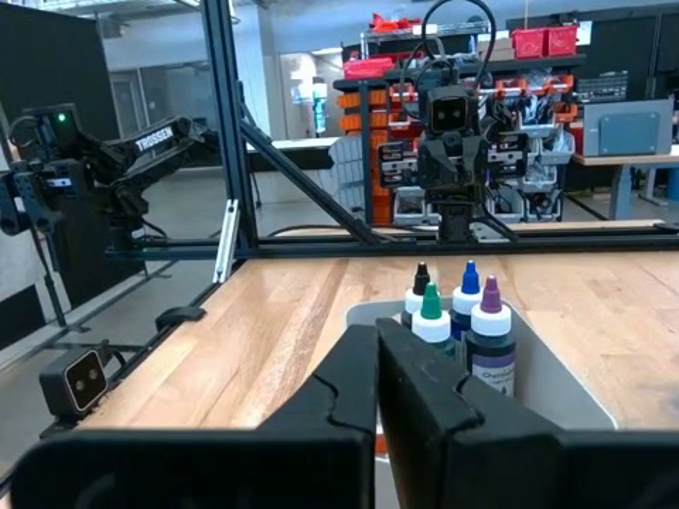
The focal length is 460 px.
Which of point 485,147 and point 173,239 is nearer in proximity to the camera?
point 485,147

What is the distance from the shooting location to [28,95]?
2273 mm

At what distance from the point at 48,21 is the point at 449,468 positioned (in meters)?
3.101

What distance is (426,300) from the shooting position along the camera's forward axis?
0.329 metres

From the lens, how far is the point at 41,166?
0.603 m

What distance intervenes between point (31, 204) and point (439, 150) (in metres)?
0.540

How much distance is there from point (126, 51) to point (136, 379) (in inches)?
180.65

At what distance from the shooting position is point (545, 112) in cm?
210.0

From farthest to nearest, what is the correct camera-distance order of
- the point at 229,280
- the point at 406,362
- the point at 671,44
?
the point at 671,44
the point at 229,280
the point at 406,362

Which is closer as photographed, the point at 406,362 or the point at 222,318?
the point at 406,362

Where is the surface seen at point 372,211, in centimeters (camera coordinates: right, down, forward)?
(20.1, -26.2, 279.1)

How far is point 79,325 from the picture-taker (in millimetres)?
2523

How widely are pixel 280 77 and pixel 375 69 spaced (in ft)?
7.605

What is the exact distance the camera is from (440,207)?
29.42 inches

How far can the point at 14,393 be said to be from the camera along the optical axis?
1.930 metres

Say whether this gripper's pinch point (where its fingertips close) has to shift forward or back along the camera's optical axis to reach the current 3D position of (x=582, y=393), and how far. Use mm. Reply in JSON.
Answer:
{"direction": "forward", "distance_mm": 157}

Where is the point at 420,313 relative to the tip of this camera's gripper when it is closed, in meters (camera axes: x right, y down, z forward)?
(0.050, 0.024, 0.223)

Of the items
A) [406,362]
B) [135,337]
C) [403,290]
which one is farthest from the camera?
[135,337]

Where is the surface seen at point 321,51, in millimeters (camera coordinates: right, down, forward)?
(-172, -1963, 4411)

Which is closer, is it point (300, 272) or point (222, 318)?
point (222, 318)

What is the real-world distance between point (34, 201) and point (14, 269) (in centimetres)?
203.2

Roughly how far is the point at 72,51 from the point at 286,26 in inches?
90.99

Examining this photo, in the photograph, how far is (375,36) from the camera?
3924 mm

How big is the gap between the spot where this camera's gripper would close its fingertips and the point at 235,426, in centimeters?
31.5

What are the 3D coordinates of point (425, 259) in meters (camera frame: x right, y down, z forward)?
(0.138, 0.008, 0.743)

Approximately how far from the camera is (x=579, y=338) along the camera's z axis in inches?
18.89

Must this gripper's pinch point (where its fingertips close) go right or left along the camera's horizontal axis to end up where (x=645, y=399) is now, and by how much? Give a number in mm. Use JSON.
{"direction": "right", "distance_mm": 246}
